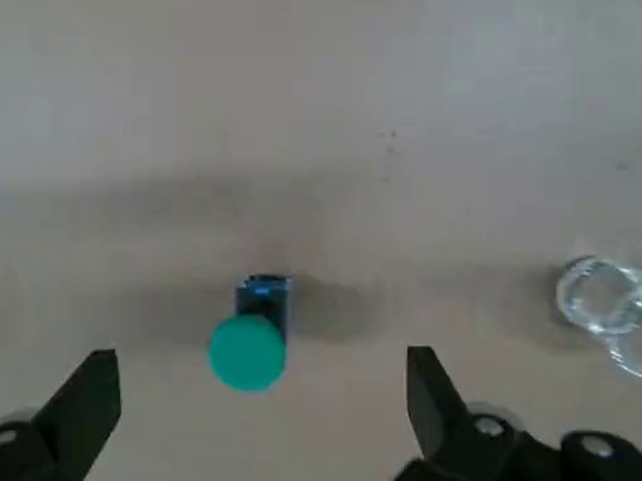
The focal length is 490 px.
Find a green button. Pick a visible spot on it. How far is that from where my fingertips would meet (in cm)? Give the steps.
Where the fingertips would meet: at (267, 351), depth: about 15.6 cm
Green button: at (246, 351), depth: about 23.9 cm
Forward = object depth - fingertip depth = 23.9 - 15.6 = 8.3 cm
Right of the fingertips: about -1.5 cm
Down from the fingertips: about 2.9 cm
Straight-line distance = sqrt(forward^2 + right^2 + down^2) = sqrt(8.3^2 + (-1.5)^2 + 2.9^2) = 8.9 cm
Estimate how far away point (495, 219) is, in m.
0.29
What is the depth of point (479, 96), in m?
0.28
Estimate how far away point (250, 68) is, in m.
0.30
